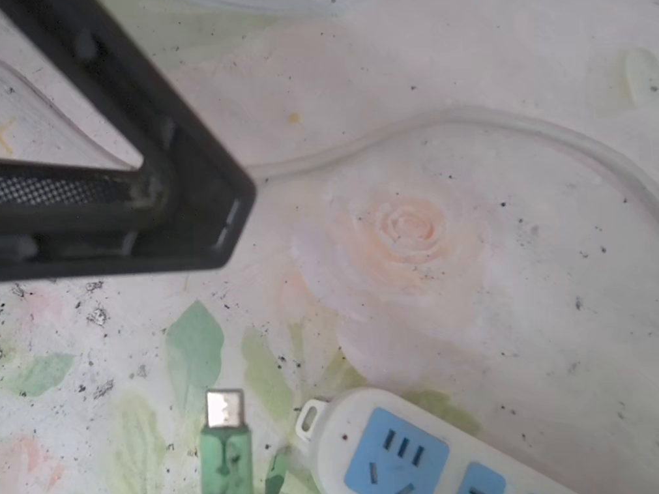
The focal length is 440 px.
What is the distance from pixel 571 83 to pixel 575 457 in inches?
7.50

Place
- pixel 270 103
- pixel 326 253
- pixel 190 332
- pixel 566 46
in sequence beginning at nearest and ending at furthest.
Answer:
pixel 190 332 < pixel 326 253 < pixel 270 103 < pixel 566 46

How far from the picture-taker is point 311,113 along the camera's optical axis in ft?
0.874

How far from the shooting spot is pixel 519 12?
1.011 ft

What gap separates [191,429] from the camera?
200 millimetres

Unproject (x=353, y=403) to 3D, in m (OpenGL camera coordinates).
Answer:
(0.009, -0.064, -0.191)

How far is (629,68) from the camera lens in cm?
30.5

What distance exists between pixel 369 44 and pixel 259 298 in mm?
159

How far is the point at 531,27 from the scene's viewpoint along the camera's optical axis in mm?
305

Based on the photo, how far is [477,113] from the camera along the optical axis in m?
0.282

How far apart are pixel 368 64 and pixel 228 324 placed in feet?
0.544

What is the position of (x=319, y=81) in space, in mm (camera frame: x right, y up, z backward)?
(-9, 89, -274)

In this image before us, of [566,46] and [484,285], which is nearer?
[484,285]

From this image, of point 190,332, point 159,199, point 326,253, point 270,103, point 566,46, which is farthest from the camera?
point 566,46

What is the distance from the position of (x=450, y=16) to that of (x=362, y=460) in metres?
0.246

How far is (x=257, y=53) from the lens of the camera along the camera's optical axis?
0.274 meters

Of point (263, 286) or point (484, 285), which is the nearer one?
point (263, 286)

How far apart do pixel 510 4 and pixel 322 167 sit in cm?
15.0

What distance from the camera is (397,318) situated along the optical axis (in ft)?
0.776

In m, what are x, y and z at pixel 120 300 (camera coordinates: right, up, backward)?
(-0.111, -0.026, -0.214)

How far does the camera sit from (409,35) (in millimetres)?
293

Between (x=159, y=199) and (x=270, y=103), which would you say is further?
(x=270, y=103)

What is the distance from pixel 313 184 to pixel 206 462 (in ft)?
0.603
